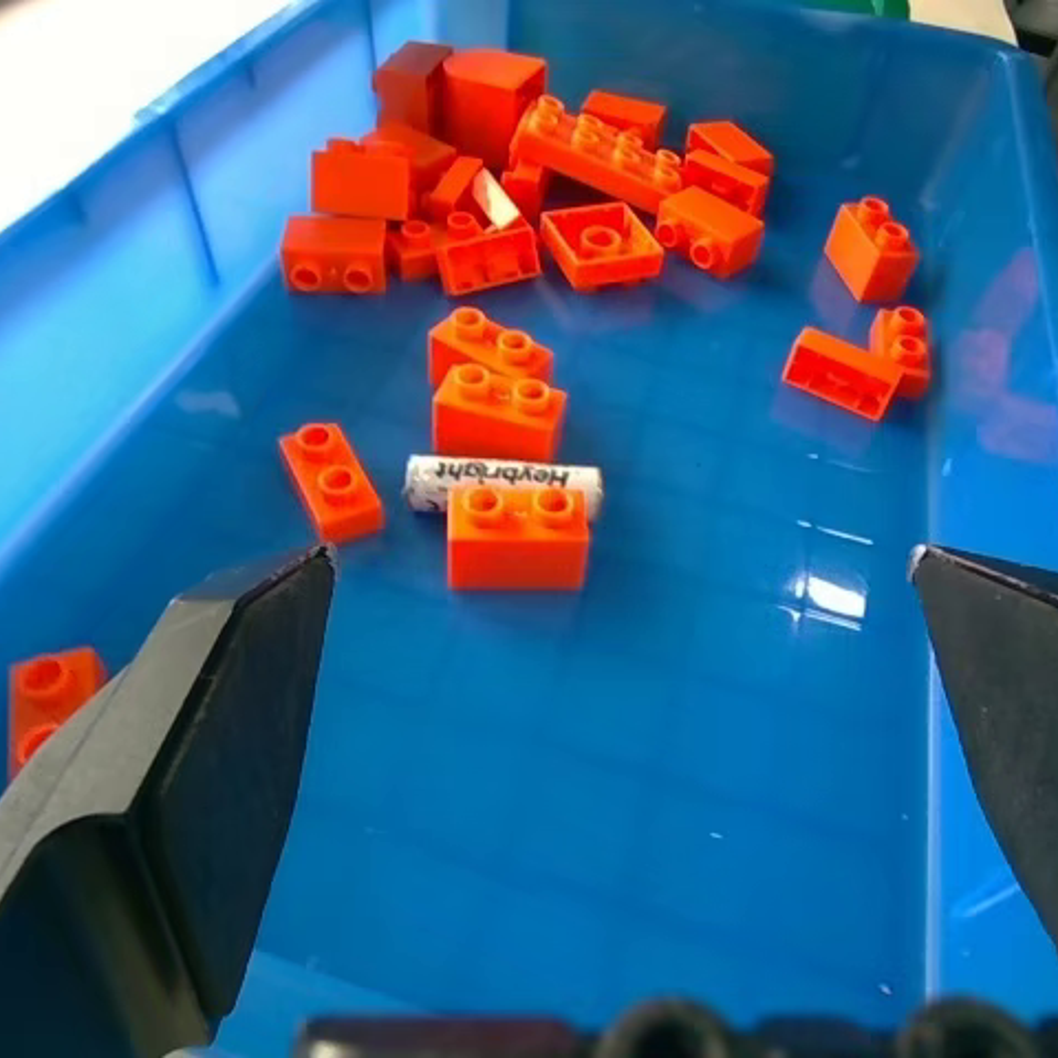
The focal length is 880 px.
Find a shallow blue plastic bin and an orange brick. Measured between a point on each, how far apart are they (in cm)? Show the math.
Shallow blue plastic bin: pixel (677, 776), depth ~ 17.4 cm
Orange brick: pixel (497, 417), depth ~ 21.1 cm
Difference across the image ~ 8.6 cm
Depth difference = 21.1 - 17.4 = 3.7 cm
Distance = sqrt(difference across the image**2 + depth difference**2) = sqrt(8.6**2 + 3.7**2) = 9.4 cm
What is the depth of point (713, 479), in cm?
22.8
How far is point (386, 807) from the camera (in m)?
0.165
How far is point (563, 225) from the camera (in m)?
0.279
